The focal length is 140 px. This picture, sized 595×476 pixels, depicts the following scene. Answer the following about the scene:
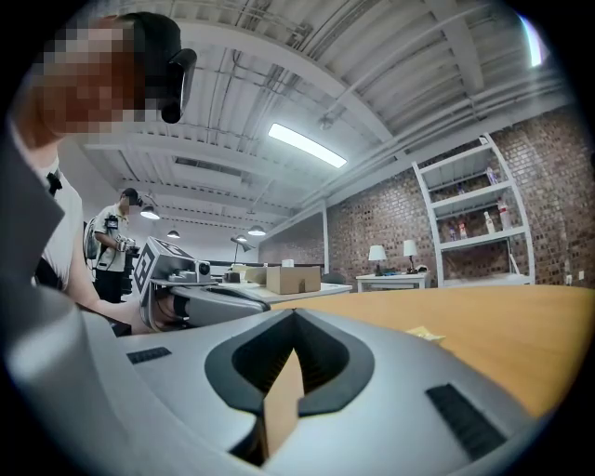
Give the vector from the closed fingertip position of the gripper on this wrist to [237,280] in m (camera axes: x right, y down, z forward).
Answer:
(-0.455, 0.302, 0.976)

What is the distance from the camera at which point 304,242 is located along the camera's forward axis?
4.015 meters

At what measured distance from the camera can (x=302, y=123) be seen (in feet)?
5.754

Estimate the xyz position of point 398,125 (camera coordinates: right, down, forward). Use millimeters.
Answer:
(1636, -1743, 1556)

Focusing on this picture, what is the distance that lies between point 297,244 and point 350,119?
337.1cm

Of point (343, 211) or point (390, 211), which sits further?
point (343, 211)

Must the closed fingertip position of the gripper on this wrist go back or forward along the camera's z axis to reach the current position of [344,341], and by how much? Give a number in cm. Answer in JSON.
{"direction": "back", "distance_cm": 3.7}

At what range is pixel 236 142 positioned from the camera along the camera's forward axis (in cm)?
204.7

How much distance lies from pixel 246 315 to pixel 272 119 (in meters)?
2.385

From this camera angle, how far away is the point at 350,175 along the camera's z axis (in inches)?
92.47

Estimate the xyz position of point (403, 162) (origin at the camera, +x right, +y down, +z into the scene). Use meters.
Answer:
(1.783, -1.225, 1.802)

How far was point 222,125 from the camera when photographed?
1663 millimetres

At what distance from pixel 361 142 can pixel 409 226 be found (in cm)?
159.2

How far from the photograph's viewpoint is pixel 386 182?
207.1cm

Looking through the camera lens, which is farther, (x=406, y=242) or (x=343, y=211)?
(x=343, y=211)

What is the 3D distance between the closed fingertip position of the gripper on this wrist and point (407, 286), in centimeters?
162.5

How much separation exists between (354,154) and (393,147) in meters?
0.798

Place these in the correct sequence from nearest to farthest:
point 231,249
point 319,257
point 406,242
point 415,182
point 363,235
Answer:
point 406,242 → point 415,182 → point 363,235 → point 319,257 → point 231,249

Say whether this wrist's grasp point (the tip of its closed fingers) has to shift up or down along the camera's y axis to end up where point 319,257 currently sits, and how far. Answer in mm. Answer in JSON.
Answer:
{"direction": "down", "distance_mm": 460}

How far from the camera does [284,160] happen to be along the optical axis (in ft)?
8.033

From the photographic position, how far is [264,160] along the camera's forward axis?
2499mm

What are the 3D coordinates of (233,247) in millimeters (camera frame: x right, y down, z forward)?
(-2300, 411, 5138)

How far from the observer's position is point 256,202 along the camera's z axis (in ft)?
12.010

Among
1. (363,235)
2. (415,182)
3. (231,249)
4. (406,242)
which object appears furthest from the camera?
(231,249)

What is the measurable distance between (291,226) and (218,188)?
254.1 centimetres

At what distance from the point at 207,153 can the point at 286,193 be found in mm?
2199

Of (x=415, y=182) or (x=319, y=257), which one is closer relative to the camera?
(x=415, y=182)
